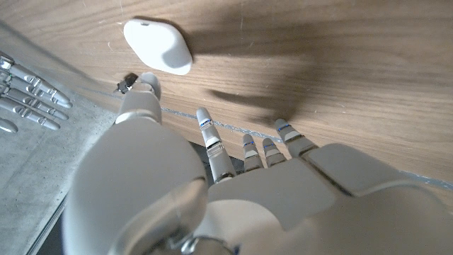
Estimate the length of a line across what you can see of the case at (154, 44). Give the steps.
Real span ≈ 6.9 cm
Edges: (124, 37), (190, 54)
Span in pixels = √((190 - 124)² + (54 - 37)²) = 68 px
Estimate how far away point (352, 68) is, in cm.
10.0
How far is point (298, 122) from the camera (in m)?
0.181
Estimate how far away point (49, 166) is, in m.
0.744
